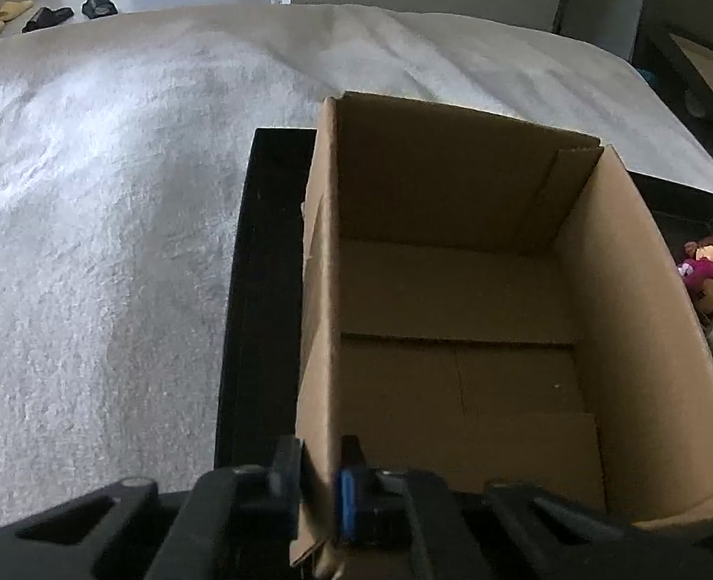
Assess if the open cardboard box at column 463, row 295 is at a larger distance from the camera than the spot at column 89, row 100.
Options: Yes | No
No
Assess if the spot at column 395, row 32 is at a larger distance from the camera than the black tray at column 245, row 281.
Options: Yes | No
Yes
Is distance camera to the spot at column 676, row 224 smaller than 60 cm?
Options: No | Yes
Yes
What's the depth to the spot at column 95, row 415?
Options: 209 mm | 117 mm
209 mm
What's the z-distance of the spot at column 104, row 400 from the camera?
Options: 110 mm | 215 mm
215 mm
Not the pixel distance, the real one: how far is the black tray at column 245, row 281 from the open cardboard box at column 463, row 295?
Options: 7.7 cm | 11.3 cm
11.3 cm
